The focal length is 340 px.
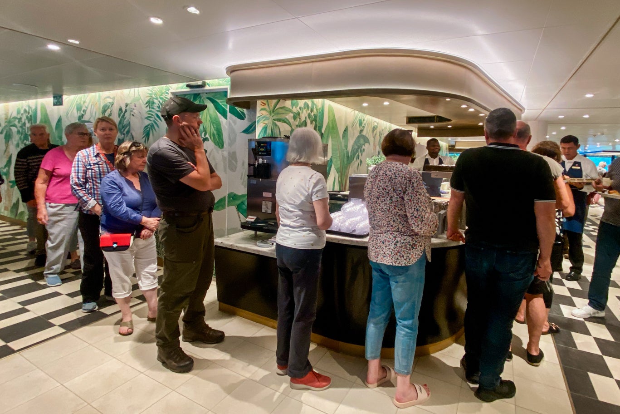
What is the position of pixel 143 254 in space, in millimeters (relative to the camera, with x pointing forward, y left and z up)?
(2903, 1409, -405)

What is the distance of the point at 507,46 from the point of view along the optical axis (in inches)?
127

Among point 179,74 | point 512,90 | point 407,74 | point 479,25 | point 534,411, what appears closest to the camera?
point 534,411

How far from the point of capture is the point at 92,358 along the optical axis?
2.53m

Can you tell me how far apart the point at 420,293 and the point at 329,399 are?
906 millimetres

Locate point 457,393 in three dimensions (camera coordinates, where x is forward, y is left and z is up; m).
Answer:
(2.24, -0.99, -1.25)

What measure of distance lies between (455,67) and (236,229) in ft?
10.4

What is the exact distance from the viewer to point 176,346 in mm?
2431

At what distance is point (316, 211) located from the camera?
200cm

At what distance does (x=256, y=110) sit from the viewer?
13.9ft

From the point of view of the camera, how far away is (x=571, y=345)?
289 centimetres

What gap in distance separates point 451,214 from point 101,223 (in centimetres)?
265

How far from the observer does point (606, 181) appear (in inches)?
124

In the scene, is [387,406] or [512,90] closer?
[387,406]

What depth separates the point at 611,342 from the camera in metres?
2.94

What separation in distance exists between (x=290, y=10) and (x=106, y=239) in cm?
221

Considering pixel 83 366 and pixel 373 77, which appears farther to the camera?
pixel 373 77

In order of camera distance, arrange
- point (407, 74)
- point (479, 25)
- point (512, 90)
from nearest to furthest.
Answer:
1. point (479, 25)
2. point (407, 74)
3. point (512, 90)

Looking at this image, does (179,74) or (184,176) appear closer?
(184,176)

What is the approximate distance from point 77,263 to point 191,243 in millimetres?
3220

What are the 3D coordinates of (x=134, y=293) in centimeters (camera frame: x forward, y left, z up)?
(374, 192, -96)

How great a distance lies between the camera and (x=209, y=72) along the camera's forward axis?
14.0 ft

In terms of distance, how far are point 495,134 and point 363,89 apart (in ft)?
5.46
